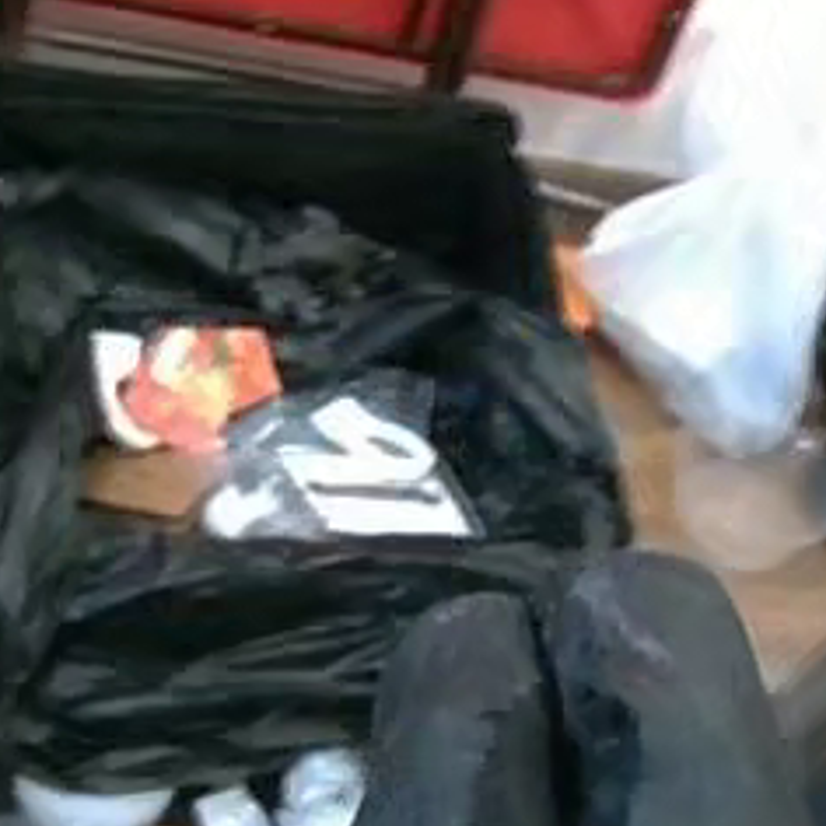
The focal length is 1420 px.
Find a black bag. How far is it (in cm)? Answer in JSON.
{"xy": [113, 649], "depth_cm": 84.5}
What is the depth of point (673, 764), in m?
0.072
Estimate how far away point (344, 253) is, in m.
1.007
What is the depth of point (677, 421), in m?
1.312
